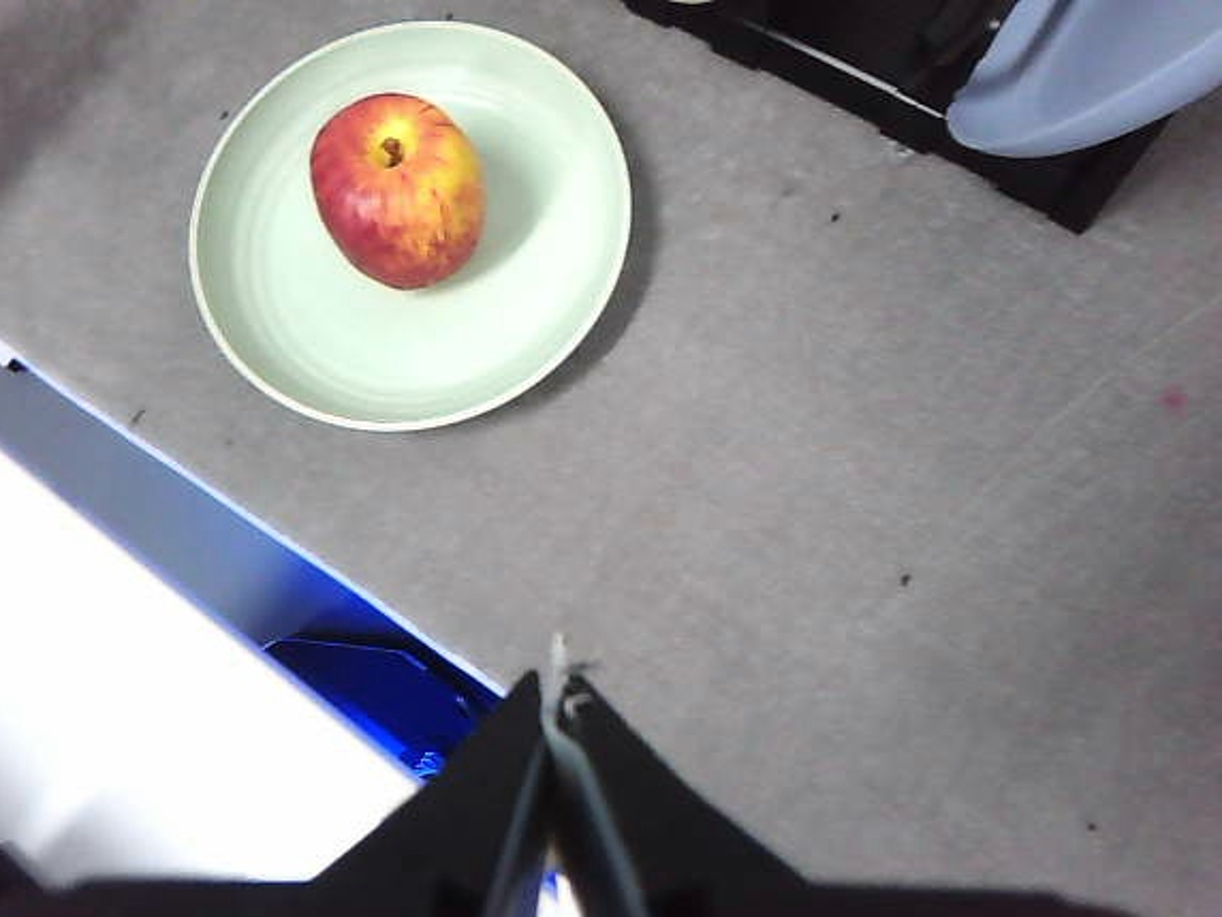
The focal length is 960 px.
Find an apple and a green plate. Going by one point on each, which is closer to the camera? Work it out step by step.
Apple: at (398, 187), depth ≈ 38.2 cm
Green plate: at (515, 278), depth ≈ 43.7 cm
Depths: 38.2 < 43.7
Answer: apple
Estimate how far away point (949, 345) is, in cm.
41.3
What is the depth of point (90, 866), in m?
0.392
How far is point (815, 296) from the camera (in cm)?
42.6
